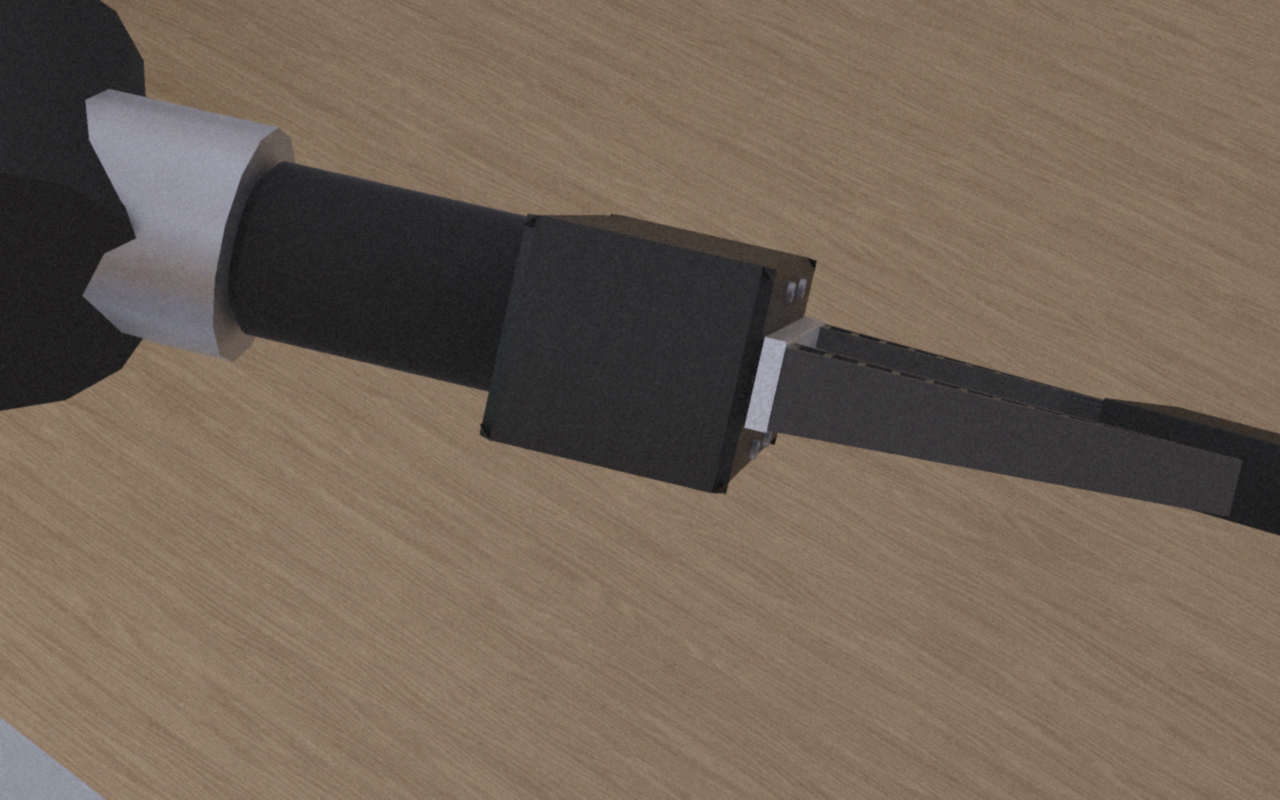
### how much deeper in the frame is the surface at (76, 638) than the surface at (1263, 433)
1.38 m

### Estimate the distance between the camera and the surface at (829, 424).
0.57 m

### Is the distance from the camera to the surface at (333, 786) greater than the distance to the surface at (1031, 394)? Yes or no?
yes

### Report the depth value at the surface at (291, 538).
2.07 m

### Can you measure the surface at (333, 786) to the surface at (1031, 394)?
1.30 m

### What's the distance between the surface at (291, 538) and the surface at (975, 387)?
1.45 m

